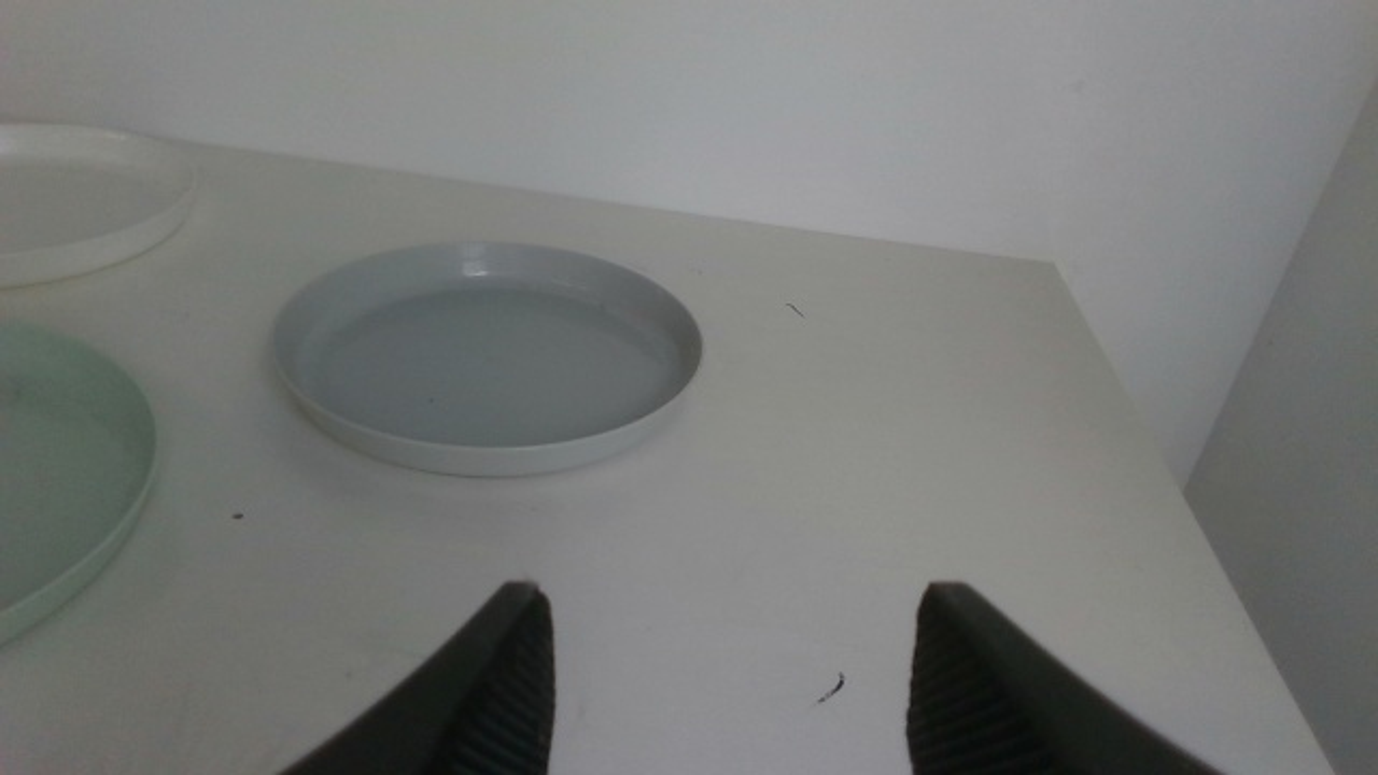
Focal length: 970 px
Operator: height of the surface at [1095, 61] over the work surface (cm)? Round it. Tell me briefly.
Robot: It's 13 centimetres up.
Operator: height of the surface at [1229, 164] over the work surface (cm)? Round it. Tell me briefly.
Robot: It's 8 centimetres up.
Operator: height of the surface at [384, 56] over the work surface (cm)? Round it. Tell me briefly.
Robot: Its height is 7 centimetres.
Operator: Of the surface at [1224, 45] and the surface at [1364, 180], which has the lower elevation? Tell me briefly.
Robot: It's the surface at [1364, 180].
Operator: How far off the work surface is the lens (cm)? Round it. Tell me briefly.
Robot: The camera is at 23 centimetres.
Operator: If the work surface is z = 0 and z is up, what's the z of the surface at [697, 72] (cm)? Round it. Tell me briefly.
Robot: Its height is 9 centimetres.
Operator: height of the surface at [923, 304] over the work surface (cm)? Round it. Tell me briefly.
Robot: It's 0 centimetres up.
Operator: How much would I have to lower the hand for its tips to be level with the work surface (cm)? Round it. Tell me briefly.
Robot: The tips are 15 centimetres up.
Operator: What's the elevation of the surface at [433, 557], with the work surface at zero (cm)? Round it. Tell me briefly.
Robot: Its height is 0 centimetres.
